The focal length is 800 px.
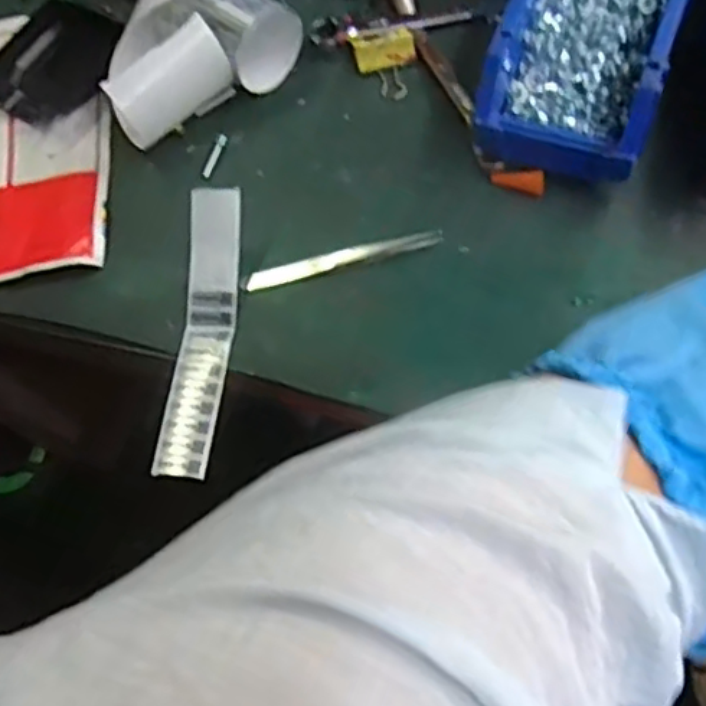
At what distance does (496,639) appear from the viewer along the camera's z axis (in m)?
0.150

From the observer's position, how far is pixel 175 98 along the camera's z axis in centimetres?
54.6

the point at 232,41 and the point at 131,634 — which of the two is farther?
the point at 232,41

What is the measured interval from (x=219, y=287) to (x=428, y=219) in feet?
0.464

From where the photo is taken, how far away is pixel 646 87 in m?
0.455

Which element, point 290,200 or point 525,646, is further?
point 290,200

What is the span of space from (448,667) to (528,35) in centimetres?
47.0

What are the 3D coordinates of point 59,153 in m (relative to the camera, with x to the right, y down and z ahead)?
(-0.212, -0.144, 0.581)

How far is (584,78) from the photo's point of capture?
510 mm

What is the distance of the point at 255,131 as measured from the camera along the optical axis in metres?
0.567

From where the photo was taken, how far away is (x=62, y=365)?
30.22 inches

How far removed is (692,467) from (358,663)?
0.107m

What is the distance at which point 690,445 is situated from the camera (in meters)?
0.195

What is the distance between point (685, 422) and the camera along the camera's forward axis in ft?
0.649

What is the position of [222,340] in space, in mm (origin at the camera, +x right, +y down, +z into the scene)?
(-81, -8, 497)

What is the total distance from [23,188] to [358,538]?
497mm

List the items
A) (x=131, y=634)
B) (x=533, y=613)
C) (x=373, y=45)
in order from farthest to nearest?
1. (x=373, y=45)
2. (x=533, y=613)
3. (x=131, y=634)

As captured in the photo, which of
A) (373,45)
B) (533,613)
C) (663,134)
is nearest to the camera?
(533,613)

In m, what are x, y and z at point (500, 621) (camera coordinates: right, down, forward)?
(0.028, 0.051, 0.153)

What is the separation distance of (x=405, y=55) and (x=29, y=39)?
28.2 centimetres

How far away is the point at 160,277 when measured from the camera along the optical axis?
51.6cm

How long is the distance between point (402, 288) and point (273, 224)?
102 mm

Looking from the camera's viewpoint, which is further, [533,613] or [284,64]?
[284,64]
